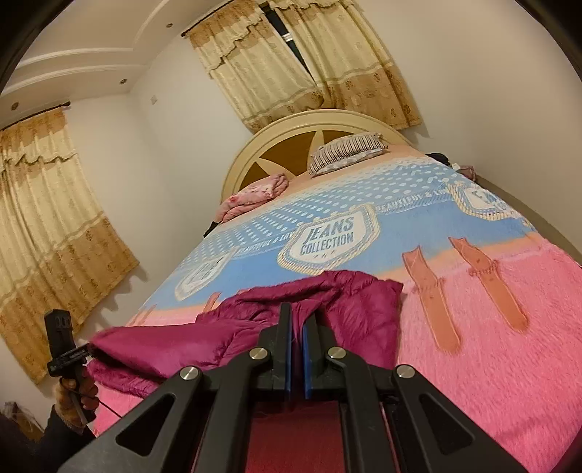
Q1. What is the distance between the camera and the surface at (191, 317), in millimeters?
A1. 630 mm

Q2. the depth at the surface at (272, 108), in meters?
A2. 1.737 m

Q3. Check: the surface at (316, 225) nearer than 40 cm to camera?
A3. No

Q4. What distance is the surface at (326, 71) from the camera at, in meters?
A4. 1.469 m

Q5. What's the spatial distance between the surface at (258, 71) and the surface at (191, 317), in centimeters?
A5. 205.6 cm

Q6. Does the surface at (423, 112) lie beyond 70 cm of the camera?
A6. Yes

